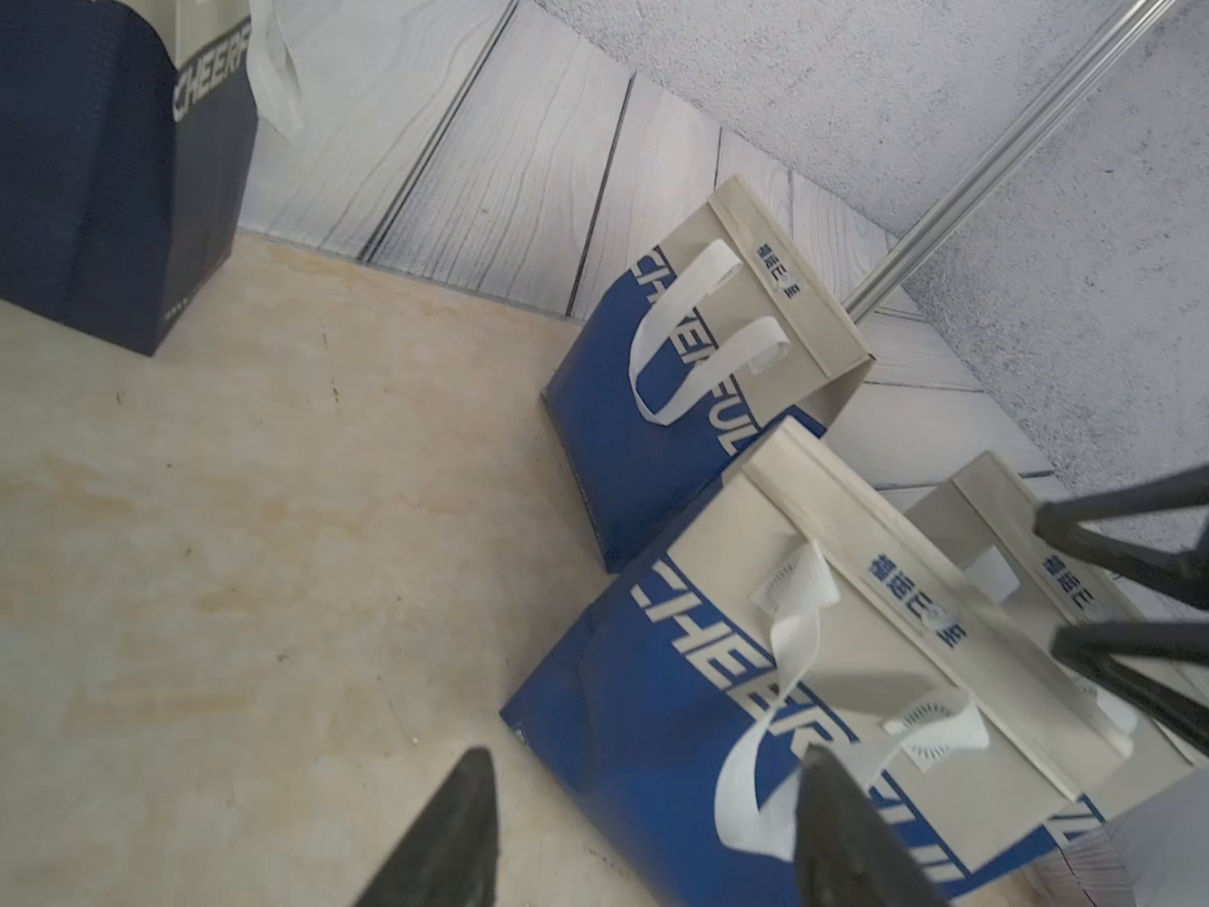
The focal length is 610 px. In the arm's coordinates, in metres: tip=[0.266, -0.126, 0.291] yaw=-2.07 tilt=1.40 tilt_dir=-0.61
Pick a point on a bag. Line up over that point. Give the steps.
Bag: pixel (721, 331)
Spot straight below the gripper: below the picture
Offset right in the picture ≈ 0.126 m
Offset up in the picture ≈ 0.333 m
Picture right, in the arm's axes = (cos(yaw), sin(yaw)) = (cos(-2.07), sin(-2.07)) = (-0.479, -0.878)
Picture up, in the arm's axes = (-sin(yaw), cos(yaw)) = (0.878, -0.479)
Move = offset right × picture right + offset up × picture up = 0.126 × (-0.479, -0.878) + 0.333 × (0.878, -0.479) = (0.232, -0.270) m
New position = tip + move = (0.266, -0.126) + (0.232, -0.270) = (0.498, -0.396) m
Length of the move = √(0.232² + (-0.270)²) = 0.356 m
Lined up before moving (within 0.02 m)? 0.356 ≥ 0.02, so no
